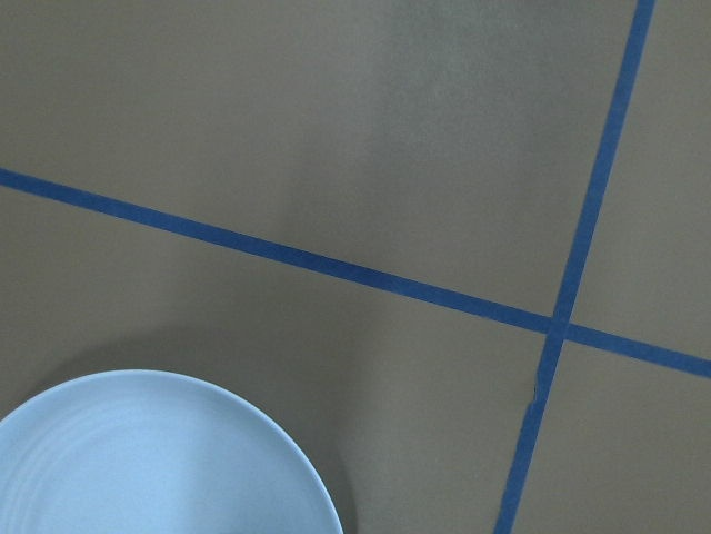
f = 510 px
Prompt: Does the spot at (653, 176) sit beyond the 0.2m mark from the camera? Write 1 for yes and 0 for no.
Response: 1

Prompt: How far away from the viewer does the spot at (444, 77) sit? Roughly is fine.
Response: Approximately 0.29m

Prompt: Any idea how far the spot at (376, 211) is from the spot at (248, 62)? Roughly is fine.
Response: Approximately 0.11m

Prompt: Distance of the spot at (248, 62) from the lens? Roughly is fine.
Response: Approximately 0.30m

Prompt: Quick check: how far is the spot at (387, 96) from the spot at (230, 197)? Roughly is fine.
Response: Approximately 0.11m

Prompt: The spot at (446, 515): more than 0.2m from the lens or not? Write 1 for yes and 0 for no.
Response: 1

Prompt: So how far away from us is the spot at (376, 211) in this picture? Roughly is fine.
Response: Approximately 0.29m

Prompt: Could you estimate how far the spot at (387, 96) is from the camera? Roughly is fine.
Response: Approximately 0.30m

